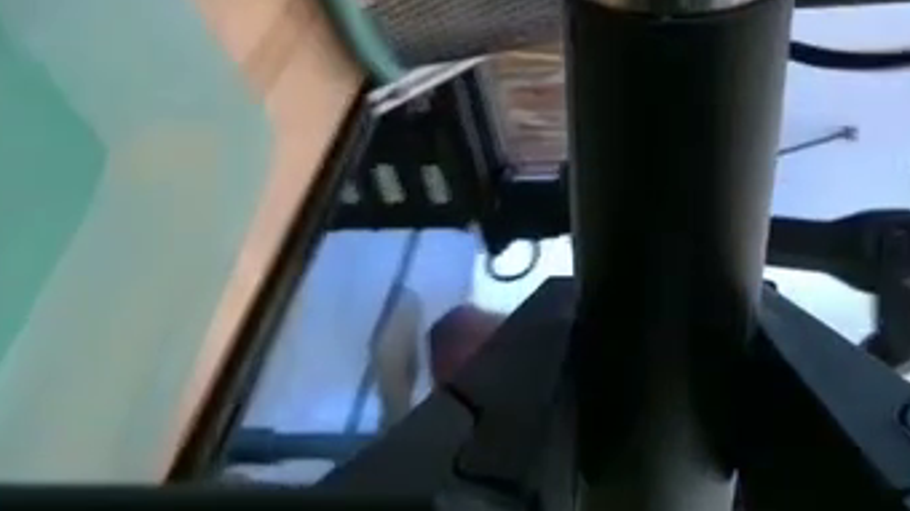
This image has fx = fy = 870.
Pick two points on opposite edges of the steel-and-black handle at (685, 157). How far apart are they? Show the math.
True size ~ 1.7 cm
Edges: (574, 157), (772, 157)
Size in the image = 772 - 574 = 198 px
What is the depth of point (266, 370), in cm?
46.8
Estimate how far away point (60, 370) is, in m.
0.322
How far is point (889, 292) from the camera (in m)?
0.699
